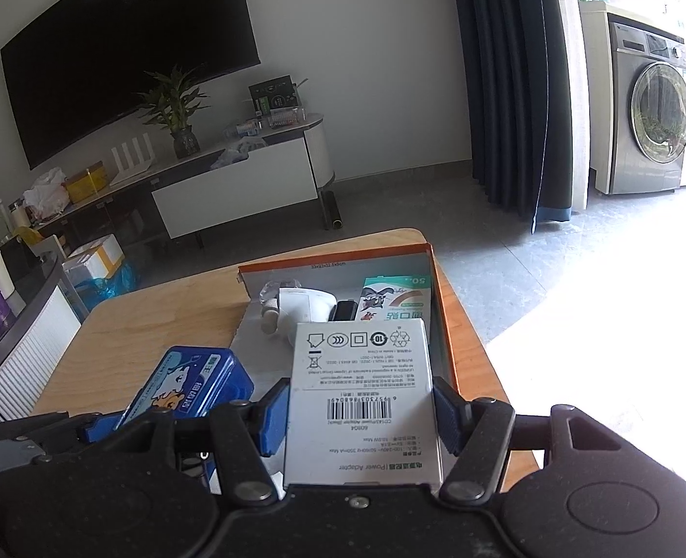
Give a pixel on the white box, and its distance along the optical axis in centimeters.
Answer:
(365, 396), 11.2 centimeters

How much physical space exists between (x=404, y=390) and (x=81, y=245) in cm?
168.1

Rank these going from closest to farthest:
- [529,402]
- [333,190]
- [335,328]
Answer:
[335,328] < [529,402] < [333,190]

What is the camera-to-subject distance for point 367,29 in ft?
4.186

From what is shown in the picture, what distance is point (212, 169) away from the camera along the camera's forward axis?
3.829 feet

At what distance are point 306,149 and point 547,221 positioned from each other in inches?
35.23

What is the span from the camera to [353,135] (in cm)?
155.3

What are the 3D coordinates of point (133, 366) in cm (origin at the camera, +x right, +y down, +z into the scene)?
(-25.5, 10.2, 37.9)

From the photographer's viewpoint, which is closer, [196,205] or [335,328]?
[335,328]

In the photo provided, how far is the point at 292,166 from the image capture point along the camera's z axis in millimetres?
1183

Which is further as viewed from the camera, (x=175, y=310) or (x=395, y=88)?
(x=395, y=88)

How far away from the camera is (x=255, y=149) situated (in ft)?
3.839

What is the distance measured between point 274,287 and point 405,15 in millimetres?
1442

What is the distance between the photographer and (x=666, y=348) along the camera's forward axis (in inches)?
25.14

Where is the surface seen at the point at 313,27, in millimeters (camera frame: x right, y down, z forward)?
(-137, -1061, 1262)

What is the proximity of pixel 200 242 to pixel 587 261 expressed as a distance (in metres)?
1.538

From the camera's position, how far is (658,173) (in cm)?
117.6

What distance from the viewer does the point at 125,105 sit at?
4.212 ft
